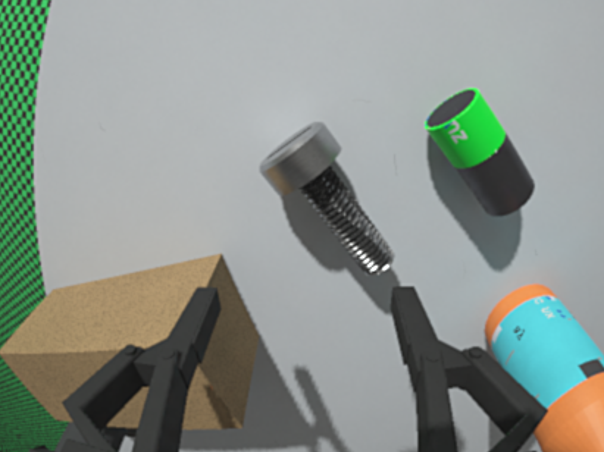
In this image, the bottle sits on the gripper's right.
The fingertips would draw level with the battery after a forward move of 0.032 m.
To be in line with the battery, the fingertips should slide 0.081 m right.
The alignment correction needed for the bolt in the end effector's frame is 0.010 m right and 0.033 m up.
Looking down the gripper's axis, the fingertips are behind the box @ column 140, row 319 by 0.006 m.
